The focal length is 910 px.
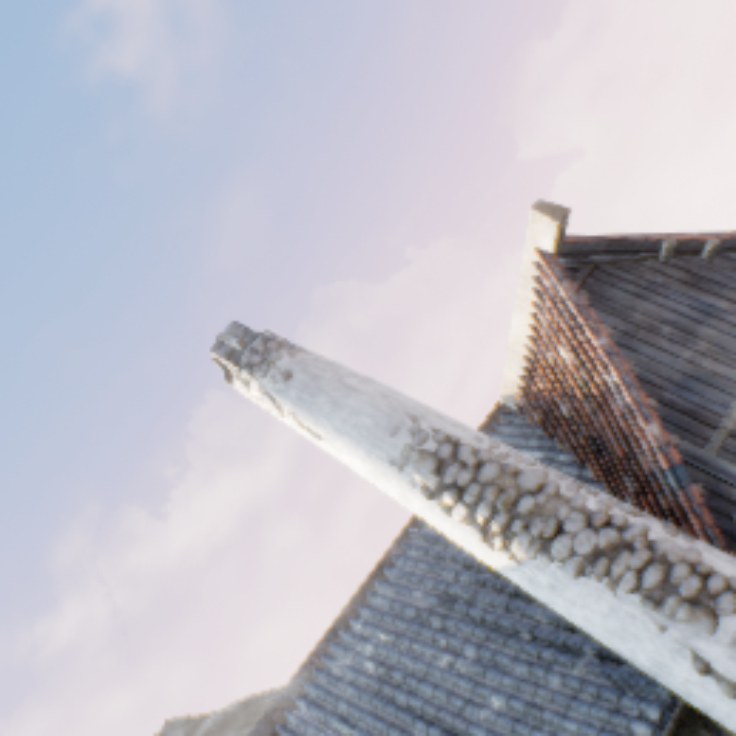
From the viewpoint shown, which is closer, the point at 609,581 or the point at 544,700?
the point at 609,581

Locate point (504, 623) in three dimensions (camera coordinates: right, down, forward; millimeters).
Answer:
(1193, 2502, 9803)

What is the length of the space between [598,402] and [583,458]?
1.08m

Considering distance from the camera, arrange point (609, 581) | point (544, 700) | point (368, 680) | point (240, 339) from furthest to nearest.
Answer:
point (368, 680) → point (240, 339) → point (544, 700) → point (609, 581)

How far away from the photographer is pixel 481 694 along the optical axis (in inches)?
366

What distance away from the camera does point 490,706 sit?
30.1 ft

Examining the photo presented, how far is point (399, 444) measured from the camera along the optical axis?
8733 millimetres

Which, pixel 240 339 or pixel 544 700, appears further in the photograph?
pixel 240 339

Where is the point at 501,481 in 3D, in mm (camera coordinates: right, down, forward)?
(1025, 951, 8448)

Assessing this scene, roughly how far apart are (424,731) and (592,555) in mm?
2612

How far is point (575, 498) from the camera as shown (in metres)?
8.35

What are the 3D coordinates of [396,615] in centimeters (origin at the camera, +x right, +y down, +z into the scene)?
(17, 273, 1072)

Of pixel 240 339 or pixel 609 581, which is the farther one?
pixel 240 339

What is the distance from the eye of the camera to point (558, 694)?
28.9 feet

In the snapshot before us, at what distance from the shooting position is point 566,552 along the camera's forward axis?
8.14 metres

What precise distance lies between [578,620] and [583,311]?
2986 millimetres

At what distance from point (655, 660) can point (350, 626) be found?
153 inches

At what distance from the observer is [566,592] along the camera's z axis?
26.9 feet

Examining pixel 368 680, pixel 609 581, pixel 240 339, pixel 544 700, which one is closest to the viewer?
pixel 609 581

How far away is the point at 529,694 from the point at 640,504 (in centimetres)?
209

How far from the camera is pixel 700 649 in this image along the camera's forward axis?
7.76m

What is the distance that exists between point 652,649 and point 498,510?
149cm

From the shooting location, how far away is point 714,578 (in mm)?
7923
